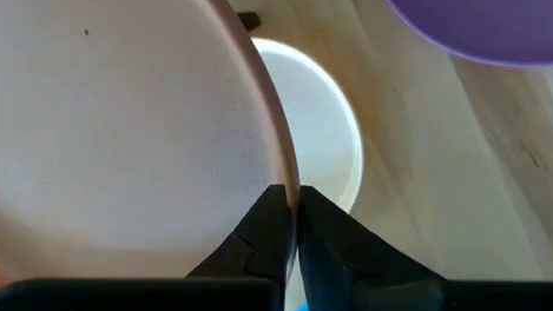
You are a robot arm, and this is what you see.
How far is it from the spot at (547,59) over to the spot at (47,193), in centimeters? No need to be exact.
26cm.

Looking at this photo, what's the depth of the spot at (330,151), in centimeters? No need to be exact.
32cm.

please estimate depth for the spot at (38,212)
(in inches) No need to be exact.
6in.

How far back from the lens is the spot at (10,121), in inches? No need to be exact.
5in.

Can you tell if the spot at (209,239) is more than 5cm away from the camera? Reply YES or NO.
YES.

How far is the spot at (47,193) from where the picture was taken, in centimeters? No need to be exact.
15cm.

